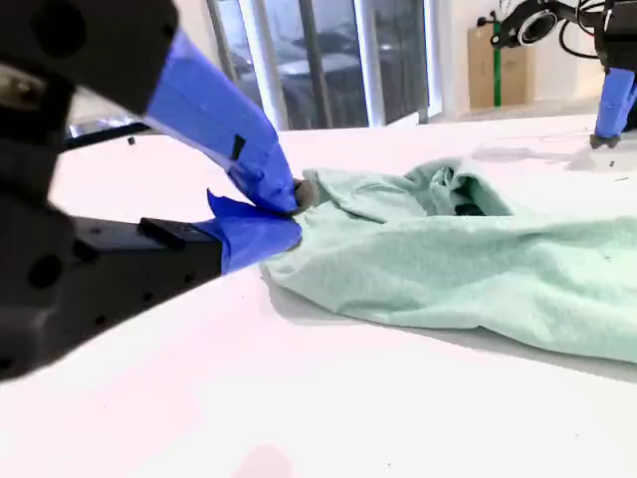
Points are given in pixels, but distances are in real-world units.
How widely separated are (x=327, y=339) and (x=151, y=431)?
0.245 ft

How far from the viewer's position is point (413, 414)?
0.144 meters

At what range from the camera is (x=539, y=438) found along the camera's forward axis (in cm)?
12.9

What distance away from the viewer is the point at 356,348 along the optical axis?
18.1 centimetres

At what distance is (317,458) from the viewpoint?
5.23 inches

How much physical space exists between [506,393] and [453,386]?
0.017 m

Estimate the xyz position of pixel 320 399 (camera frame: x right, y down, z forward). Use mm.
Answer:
(-7, 67, 156)

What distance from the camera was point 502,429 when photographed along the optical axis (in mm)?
134

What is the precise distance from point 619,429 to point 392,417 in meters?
0.066

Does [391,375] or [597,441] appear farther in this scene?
[391,375]

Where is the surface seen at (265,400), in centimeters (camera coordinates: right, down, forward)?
(-2.8, 6.9, 15.9)

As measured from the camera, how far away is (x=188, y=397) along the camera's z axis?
0.549 ft

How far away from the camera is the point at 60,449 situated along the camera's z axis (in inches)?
6.00

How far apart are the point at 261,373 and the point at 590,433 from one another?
0.376ft

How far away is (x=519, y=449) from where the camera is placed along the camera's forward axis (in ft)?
0.414

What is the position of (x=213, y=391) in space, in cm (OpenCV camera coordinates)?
(-4.9, 6.9, 16.8)

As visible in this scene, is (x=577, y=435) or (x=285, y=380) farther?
(x=285, y=380)

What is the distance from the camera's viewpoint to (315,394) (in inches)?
6.24

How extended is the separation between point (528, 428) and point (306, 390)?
0.075m
